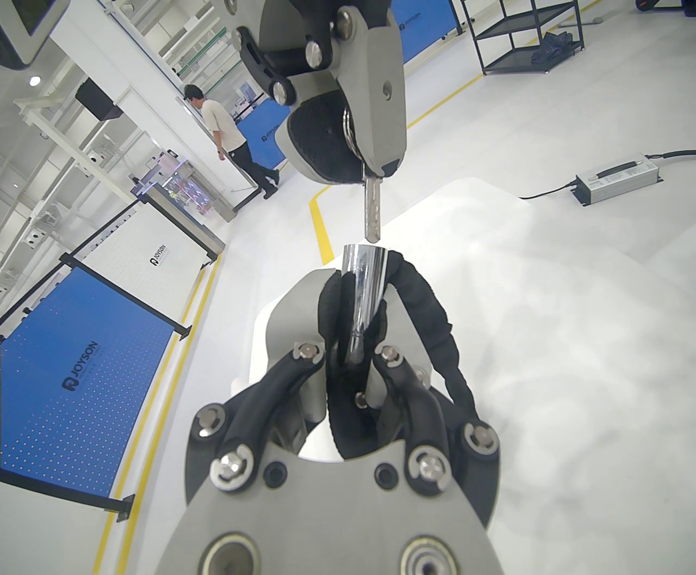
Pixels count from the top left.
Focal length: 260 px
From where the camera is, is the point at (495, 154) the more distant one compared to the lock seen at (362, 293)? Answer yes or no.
Yes
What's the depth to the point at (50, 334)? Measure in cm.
161.7 cm
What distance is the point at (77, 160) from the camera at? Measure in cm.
419.8 cm
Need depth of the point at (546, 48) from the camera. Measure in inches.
71.0 in
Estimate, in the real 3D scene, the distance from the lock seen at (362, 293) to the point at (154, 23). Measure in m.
6.721 m
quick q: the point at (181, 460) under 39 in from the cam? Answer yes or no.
No
